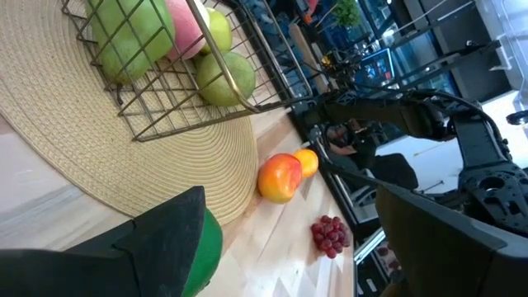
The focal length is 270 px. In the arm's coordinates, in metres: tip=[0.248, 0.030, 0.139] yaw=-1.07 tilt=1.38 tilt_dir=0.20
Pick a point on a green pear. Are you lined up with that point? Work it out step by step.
Green pear: at (147, 23)
Going straight down, the gripper lands at: (75, 283)
Offset right in the picture ≈ -0.079 m (measured parallel to the ground, though from here the point appears right of the landing spot)
Offset up in the picture ≈ 0.169 m
Picture right, in the arm's axes = (cos(yaw), sin(yaw)) = (cos(-1.07), sin(-1.07)) = (0.480, -0.877)
Picture up, in the arm's axes = (-sin(yaw), cos(yaw)) = (0.877, 0.480)
Move = offset right × picture right + offset up × picture up = -0.079 × (0.480, -0.877) + 0.169 × (0.877, 0.480) = (0.110, 0.150) m
Goal = tip + move = (0.248, 0.030) + (0.110, 0.150) = (0.358, 0.180) m
Distance to move = √(0.110² + 0.150²) = 0.186 m
Lined up (within 0.02 m)? 0.186 ≥ 0.02, so no
